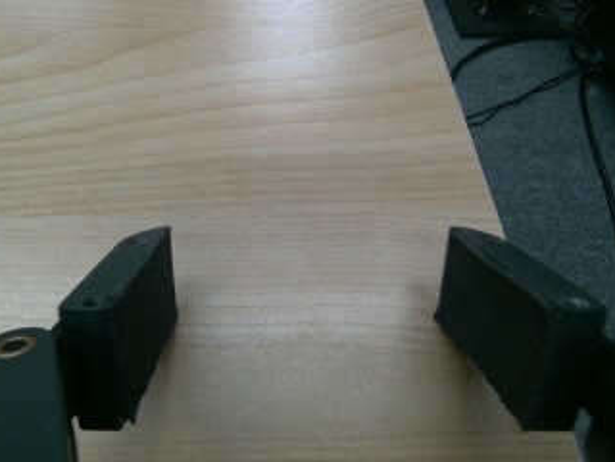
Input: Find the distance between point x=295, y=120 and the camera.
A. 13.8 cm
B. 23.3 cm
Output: A.
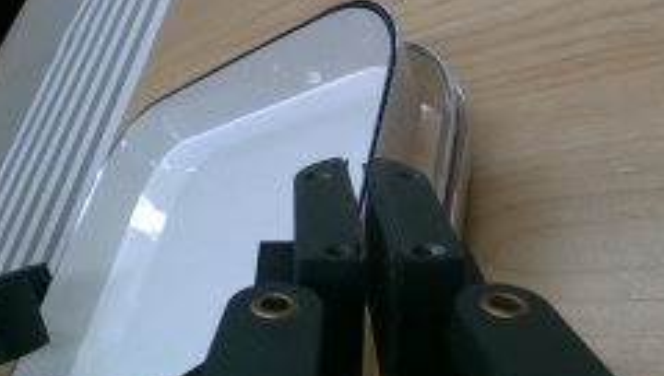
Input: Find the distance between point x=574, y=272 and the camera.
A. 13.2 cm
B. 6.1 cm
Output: A.
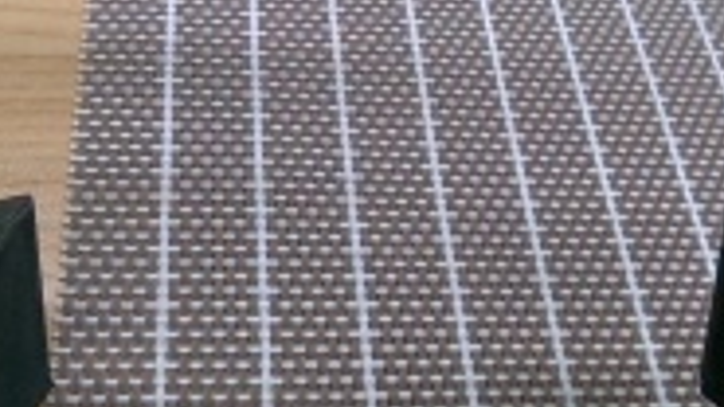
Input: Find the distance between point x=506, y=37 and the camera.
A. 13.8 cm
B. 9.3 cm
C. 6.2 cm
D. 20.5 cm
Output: A.
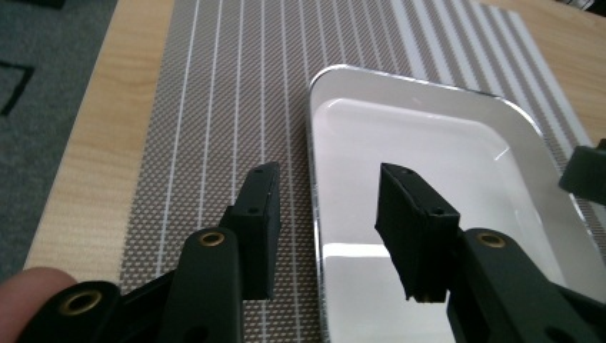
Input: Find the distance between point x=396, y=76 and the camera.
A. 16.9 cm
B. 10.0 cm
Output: A.
